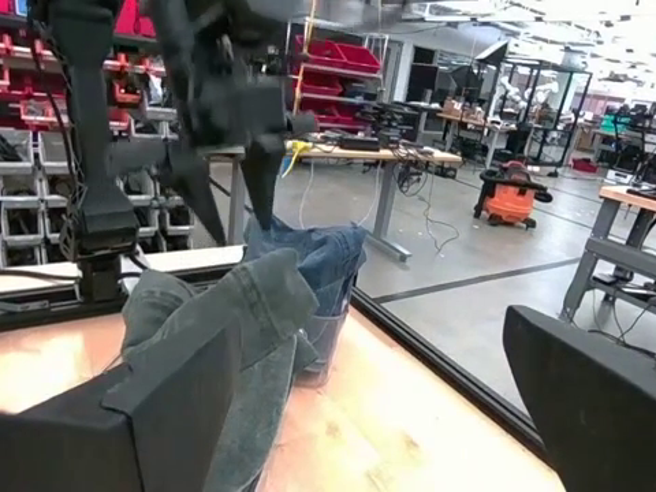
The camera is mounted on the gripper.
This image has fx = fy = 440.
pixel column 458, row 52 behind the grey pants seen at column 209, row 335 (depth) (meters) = 5.49
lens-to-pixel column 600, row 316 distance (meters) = 2.75
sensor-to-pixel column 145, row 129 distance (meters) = 2.09
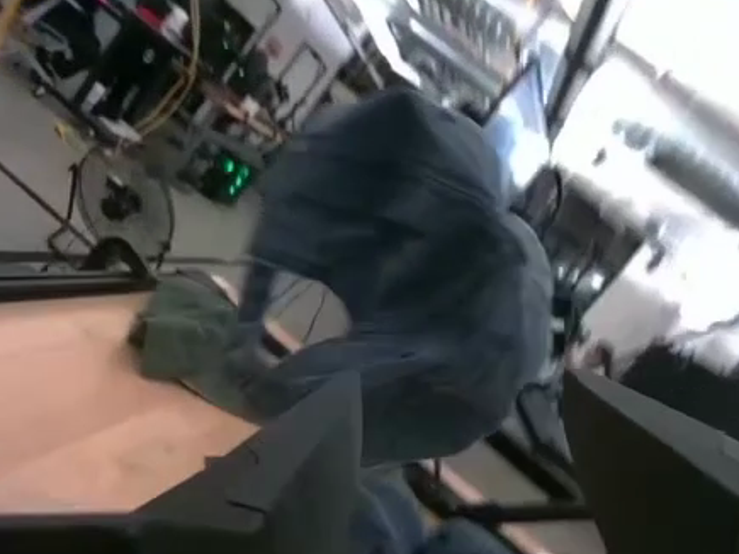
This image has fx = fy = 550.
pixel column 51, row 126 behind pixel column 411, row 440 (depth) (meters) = 3.90
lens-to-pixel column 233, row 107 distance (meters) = 5.05
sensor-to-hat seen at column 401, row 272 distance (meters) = 0.25
